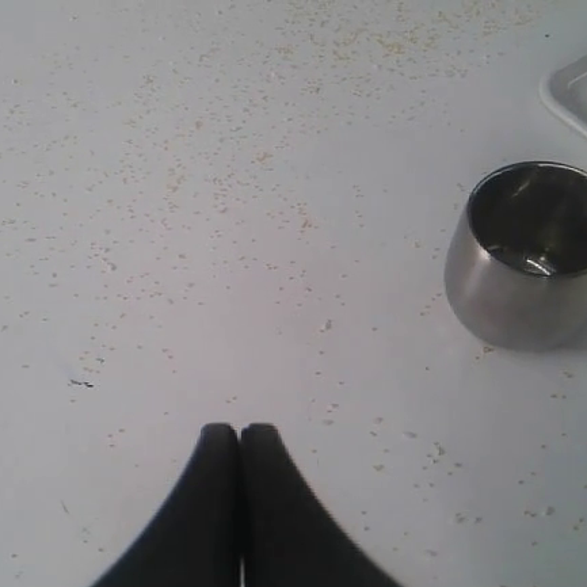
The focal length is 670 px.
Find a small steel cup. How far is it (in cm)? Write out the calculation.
Pixel: (538, 237)
Edge pixels: (489, 343), (571, 167)
Apparent size = sqrt((571 - 489)^2 + (343 - 167)^2) = 194 px
Actual size ≈ 9.1 cm
Depth = focal length * actual size / apparent size = 670 * 9.1 / 194 = 31.4 cm
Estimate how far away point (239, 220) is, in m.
0.42
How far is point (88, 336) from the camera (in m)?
0.39
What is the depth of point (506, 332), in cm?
32.3
